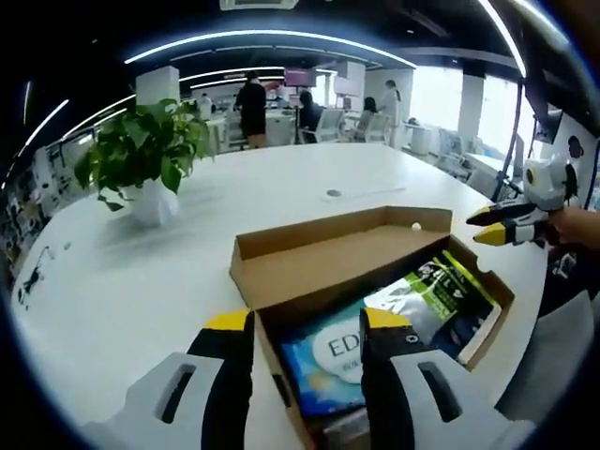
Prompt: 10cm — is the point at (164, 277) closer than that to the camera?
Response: No

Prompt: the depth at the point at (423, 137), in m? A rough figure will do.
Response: Approx. 3.73m

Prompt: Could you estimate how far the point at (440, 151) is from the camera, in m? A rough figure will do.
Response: Approx. 2.39m

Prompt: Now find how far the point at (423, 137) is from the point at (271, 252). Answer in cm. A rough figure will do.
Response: Approx. 485cm

